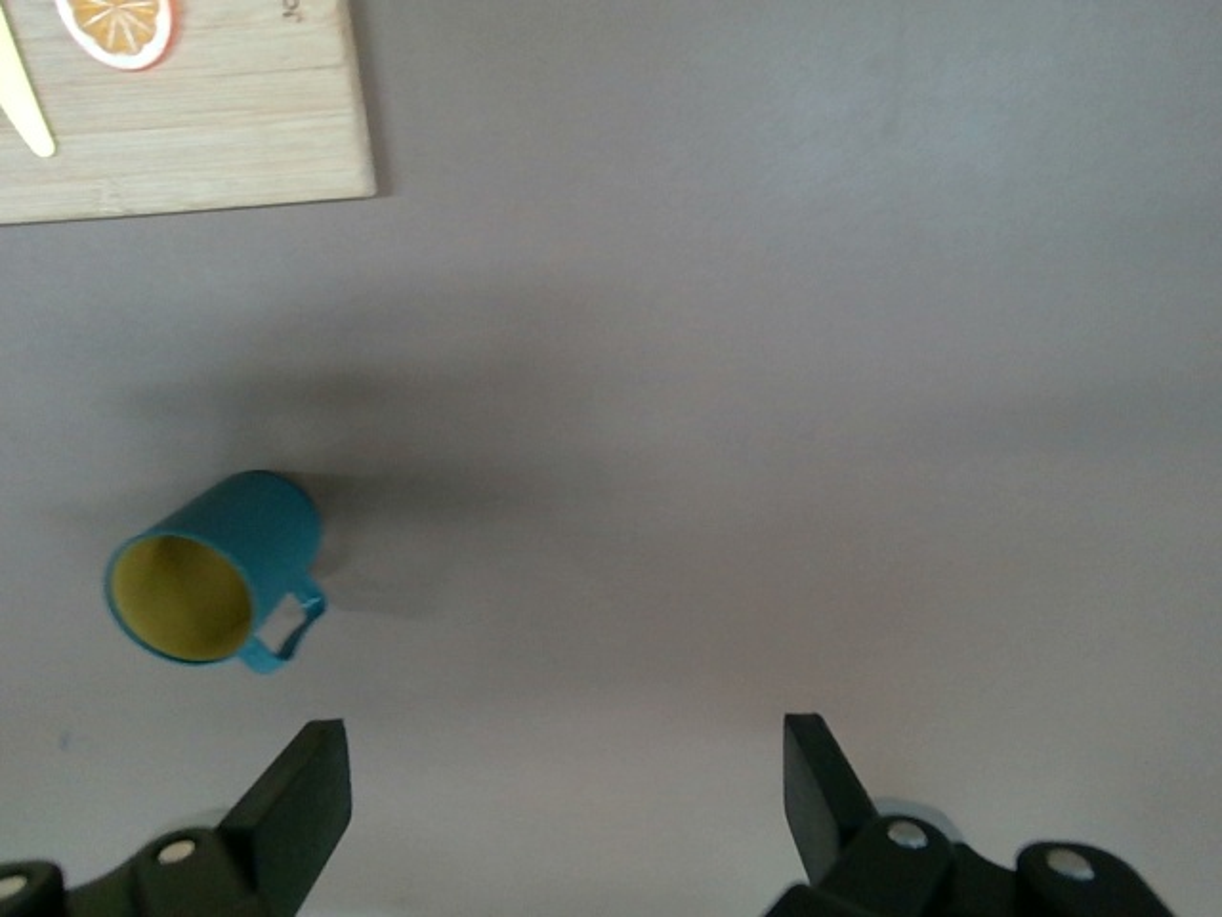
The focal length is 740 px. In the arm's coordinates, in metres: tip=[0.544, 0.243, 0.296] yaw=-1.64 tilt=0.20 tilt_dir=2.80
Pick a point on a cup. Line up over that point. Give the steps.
Cup: at (209, 570)
Where the gripper would land: (619, 410)
Gap right in the image: about -0.258 m
Gap up in the image: about -0.096 m
Image right, in the arm's axes = (cos(yaw), sin(yaw)) = (cos(-1.64), sin(-1.64)) = (-0.069, -0.998)
Image up, in the arm's axes = (-sin(yaw), cos(yaw)) = (0.998, -0.069)
Move = gap right * image right + gap up * image up = -0.258 * (-0.069, -0.998) + (-0.096) * (0.998, -0.069) = (-0.078, 0.264) m
Target = tip + move = (0.544, 0.243) + (-0.078, 0.264) = (0.466, 0.507) m
Distance to move = sqrt((-0.078)^2 + 0.264^2) = 0.275 m
Already lined up (within 0.02 m)? 0.275 >= 0.02, so no
